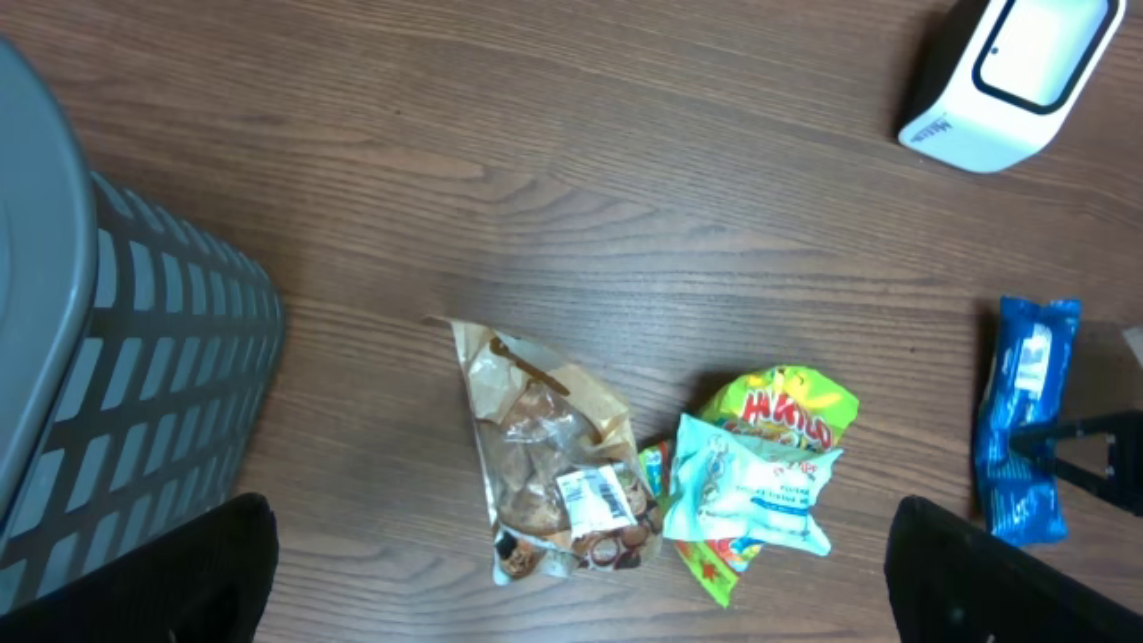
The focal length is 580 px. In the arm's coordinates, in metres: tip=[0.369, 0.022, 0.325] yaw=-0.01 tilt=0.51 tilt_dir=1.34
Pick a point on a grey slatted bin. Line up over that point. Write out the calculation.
Grey slatted bin: pixel (140, 309)
Going straight down, the gripper lands at: (519, 389)
Gap right in the picture ≈ -0.142 m
Gap up in the picture ≈ 0.043 m
Picture right, in the arm's axes = (cos(yaw), sin(yaw)) = (cos(-0.01), sin(-0.01)) = (1.000, -0.010)
Picture up, in the arm's axes = (-sin(yaw), cos(yaw)) = (0.010, 1.000)
Move = gap right · picture right + gap up · picture up = -0.142 · (1.000, -0.010) + 0.043 · (0.010, 1.000) = (-0.142, 0.044) m
New position = tip + move = (0.369, 0.022) + (-0.142, 0.044) = (0.227, 0.066) m
Distance to move = √((-0.142)² + 0.044²) = 0.149 m
Lined up already (within 0.02 m)? 0.149 ≥ 0.02, so no
